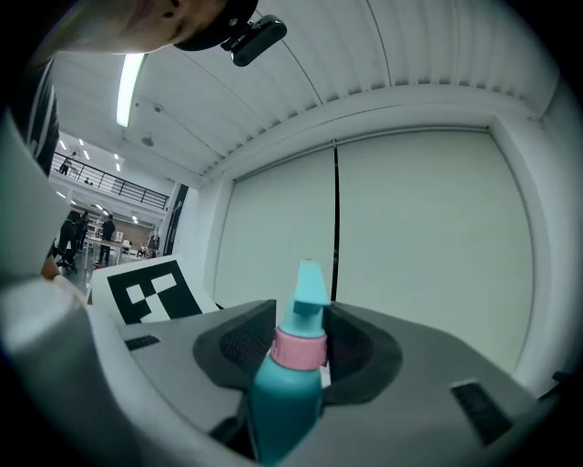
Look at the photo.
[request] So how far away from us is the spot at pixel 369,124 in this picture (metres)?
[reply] Roughly 1.028 metres.
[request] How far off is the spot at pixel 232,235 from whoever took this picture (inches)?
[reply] Roughly 72.6 inches.
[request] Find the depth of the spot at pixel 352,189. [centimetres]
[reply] Roughly 109.7 centimetres.
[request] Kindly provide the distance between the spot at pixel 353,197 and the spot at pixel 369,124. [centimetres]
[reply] Roughly 79.3 centimetres.
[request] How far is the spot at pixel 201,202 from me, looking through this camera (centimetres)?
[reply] Roughly 236.6 centimetres.
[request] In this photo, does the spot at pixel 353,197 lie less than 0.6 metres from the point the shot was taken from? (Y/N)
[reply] N.
